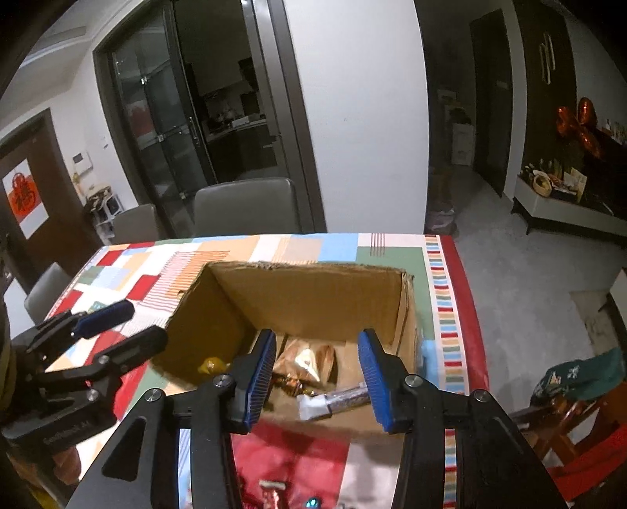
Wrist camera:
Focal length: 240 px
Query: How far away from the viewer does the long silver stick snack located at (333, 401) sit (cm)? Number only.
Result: 25.1
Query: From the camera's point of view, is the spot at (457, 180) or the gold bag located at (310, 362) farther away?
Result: spot at (457, 180)
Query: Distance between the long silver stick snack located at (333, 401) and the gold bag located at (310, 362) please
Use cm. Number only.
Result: 5.6
